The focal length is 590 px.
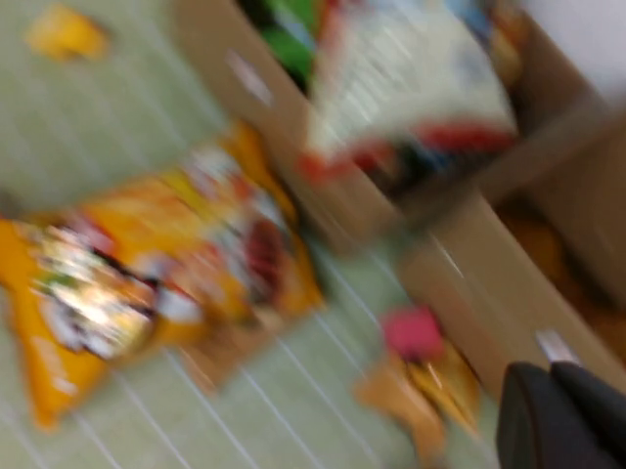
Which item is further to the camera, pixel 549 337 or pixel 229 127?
pixel 229 127

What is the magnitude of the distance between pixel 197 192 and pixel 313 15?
16.0cm

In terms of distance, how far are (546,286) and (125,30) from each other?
45.2cm

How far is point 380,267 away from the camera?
55.3cm

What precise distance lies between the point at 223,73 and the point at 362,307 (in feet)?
0.78

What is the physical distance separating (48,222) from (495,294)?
0.32 m

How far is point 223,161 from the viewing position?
18.36 inches

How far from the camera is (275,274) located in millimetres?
465

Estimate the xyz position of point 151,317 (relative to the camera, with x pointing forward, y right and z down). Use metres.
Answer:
(0.420, -0.113, 0.049)

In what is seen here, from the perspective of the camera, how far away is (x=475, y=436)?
52.2 cm

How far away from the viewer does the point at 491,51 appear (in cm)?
48.6

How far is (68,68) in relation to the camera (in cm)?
55.5

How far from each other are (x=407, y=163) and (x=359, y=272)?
0.427ft

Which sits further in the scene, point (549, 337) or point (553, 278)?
point (553, 278)

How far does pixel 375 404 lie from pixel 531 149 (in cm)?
24.4

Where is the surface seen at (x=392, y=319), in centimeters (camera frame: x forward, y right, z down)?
(53.1, 7.3, 6.4)

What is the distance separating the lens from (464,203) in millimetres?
393

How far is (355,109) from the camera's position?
384 millimetres

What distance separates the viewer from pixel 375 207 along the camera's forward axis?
42.9 centimetres

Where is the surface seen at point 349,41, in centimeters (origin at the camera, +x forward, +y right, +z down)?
(39.5, 2.5, -13.7)
